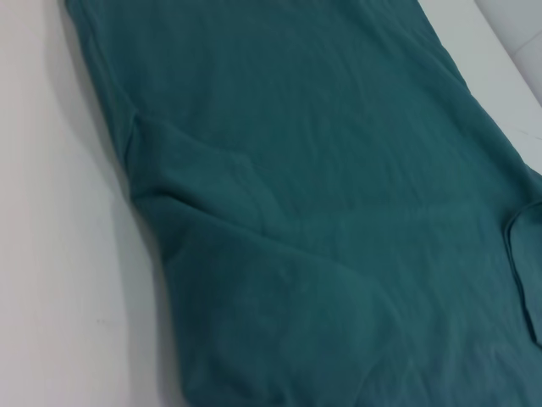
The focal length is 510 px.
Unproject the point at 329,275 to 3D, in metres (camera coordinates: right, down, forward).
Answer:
(0.034, 0.035, 0.268)

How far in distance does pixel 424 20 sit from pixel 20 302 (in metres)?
0.63

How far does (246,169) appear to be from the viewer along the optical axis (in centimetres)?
30.2

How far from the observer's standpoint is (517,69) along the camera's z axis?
0.89 meters

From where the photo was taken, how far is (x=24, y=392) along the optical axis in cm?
17.8

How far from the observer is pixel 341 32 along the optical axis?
50.0cm

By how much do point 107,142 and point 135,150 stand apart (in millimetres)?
15

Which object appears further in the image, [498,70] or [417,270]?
[498,70]

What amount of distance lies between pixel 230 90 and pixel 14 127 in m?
0.15

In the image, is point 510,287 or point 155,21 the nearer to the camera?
point 155,21

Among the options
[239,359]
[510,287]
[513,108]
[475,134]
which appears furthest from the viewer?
[513,108]

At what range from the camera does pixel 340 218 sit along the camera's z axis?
13.26 inches

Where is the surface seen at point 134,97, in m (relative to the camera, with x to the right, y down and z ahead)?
(-0.070, -0.059, 0.278)

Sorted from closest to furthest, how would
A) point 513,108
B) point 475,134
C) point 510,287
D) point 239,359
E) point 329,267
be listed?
1. point 239,359
2. point 329,267
3. point 510,287
4. point 475,134
5. point 513,108

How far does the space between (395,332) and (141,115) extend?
0.609 feet

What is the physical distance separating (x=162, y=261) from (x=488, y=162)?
0.42m

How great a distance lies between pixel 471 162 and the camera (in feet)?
1.71

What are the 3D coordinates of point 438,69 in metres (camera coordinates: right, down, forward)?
(0.185, -0.147, 0.557)

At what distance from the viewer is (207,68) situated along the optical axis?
0.34 m

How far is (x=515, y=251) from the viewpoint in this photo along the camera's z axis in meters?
0.47

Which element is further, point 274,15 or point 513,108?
point 513,108

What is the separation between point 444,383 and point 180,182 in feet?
0.65

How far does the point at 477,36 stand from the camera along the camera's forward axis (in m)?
0.83
